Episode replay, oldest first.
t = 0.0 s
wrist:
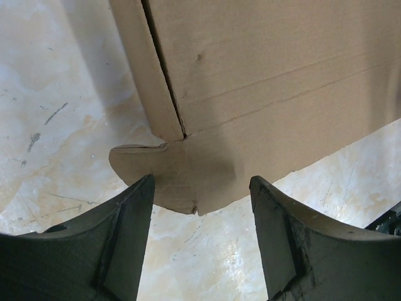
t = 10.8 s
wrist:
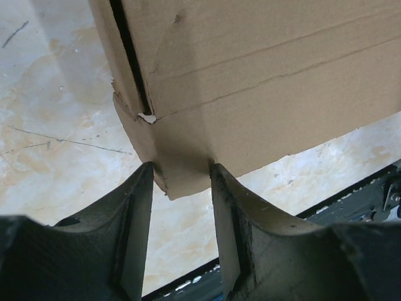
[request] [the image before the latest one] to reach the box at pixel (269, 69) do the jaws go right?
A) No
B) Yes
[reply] B
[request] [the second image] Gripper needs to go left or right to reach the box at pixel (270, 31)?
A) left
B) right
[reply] B
